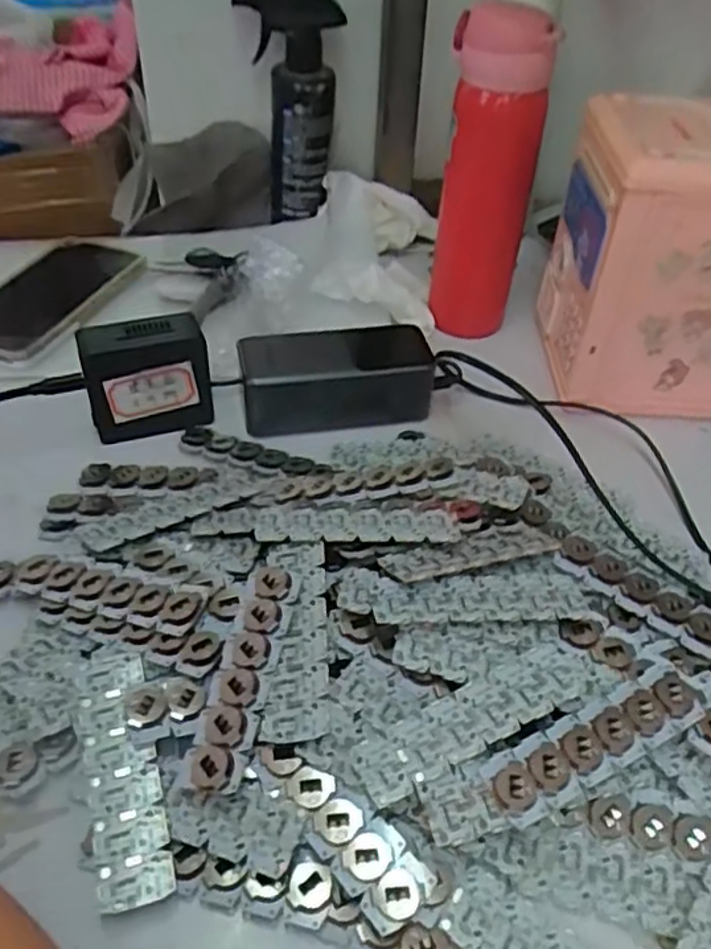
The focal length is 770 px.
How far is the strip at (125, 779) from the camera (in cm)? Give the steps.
Endpoints: (105, 645), (135, 909)
Physical size ≈ 11.6 cm
Size in pixels = √((135 − 105)² + (909 − 645)²) = 266 px
Depth = focal length × physical size ÷ size in pixels = 770 × 11.6 ÷ 266 = 33.6 cm
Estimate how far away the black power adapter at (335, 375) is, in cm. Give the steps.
Endpoints: (243, 388), (434, 371)
Physical size ≈ 13.3 cm
Size in pixels = √((434 − 243)² + (388 − 371)²) = 192 px
Depth = focal length × physical size ÷ size in pixels = 770 × 13.3 ÷ 192 = 53.3 cm
